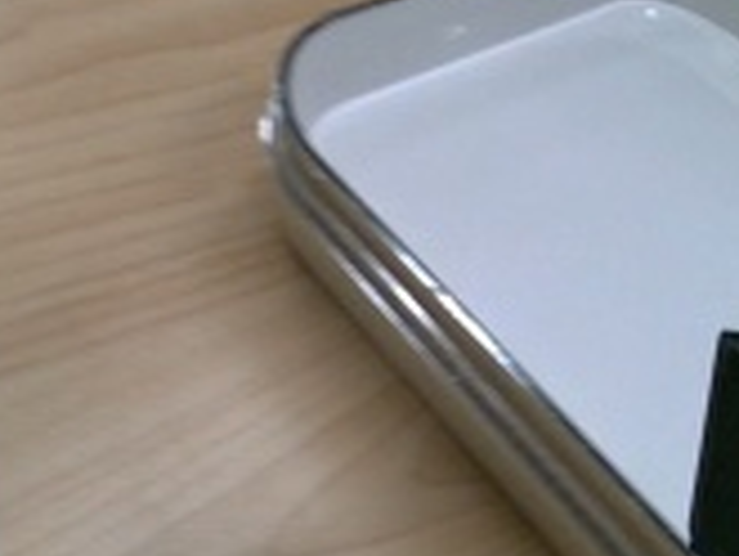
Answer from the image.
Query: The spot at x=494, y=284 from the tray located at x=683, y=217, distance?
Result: ~54 millimetres
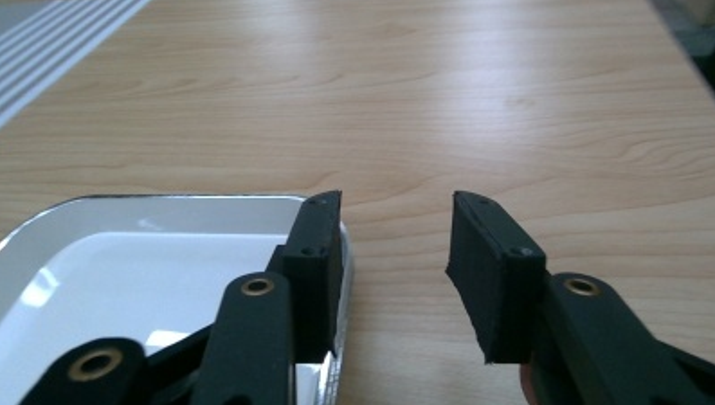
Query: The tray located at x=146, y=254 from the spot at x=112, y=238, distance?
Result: ~24 millimetres
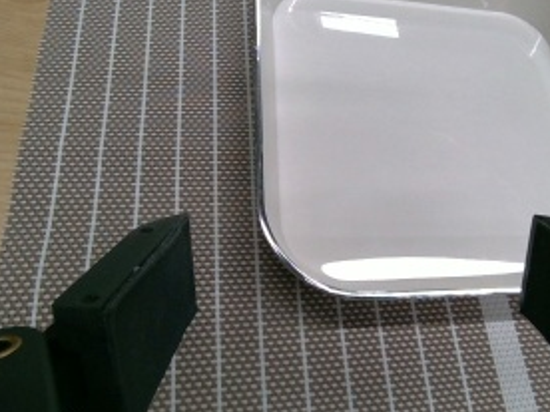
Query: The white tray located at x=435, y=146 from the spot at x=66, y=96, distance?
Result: ~139 millimetres
